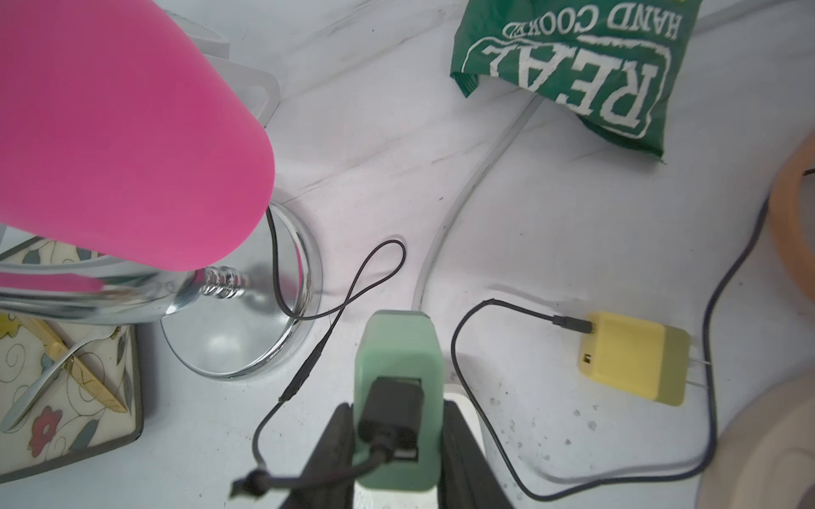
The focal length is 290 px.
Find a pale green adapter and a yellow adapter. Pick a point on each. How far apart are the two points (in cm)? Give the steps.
Pale green adapter: pixel (400, 350), depth ≈ 8.2 cm
Yellow adapter: pixel (632, 352), depth ≈ 16.6 cm
Gap across the image ≈ 13.8 cm
Depth gap = 16.6 − 8.2 = 8.4 cm
Straight-line distance = √(gap across the image² + depth gap²) = √(13.8² + 8.4²) = 16.2 cm
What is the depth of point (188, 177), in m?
0.102
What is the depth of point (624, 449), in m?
0.181
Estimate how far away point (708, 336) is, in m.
0.181
